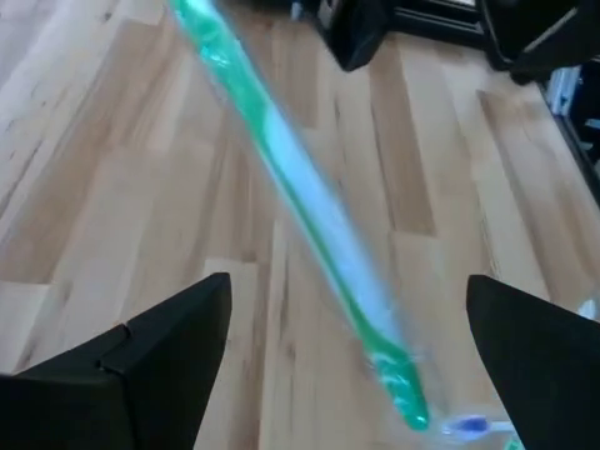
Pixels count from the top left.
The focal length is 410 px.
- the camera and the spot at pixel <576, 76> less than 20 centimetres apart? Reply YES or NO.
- NO
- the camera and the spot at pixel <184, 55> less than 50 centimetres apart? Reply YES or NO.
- YES
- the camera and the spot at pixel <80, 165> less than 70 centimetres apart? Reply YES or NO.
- YES
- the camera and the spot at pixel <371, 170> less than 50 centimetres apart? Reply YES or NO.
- YES
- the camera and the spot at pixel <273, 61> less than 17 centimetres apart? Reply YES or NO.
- NO
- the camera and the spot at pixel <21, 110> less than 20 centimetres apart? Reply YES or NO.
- NO
